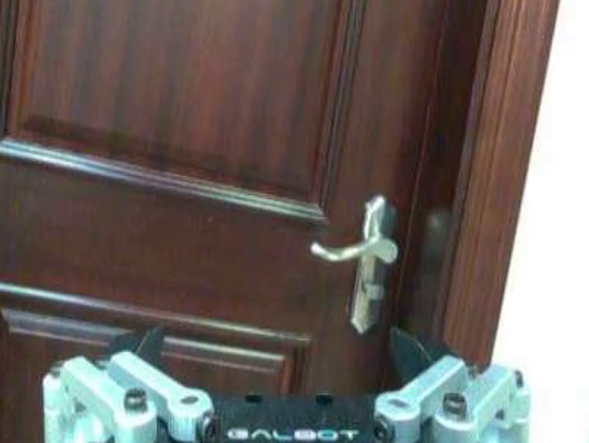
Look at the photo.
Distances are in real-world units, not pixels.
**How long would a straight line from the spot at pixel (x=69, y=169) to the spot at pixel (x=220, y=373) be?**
28.9 centimetres

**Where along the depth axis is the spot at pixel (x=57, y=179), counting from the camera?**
57.6 centimetres

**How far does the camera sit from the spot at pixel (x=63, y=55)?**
55.8 centimetres

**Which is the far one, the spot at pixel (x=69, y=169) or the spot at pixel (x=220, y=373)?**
The spot at pixel (x=220, y=373)

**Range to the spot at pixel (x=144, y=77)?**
58.2 centimetres

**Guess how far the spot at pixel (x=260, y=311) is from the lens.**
66.0 centimetres

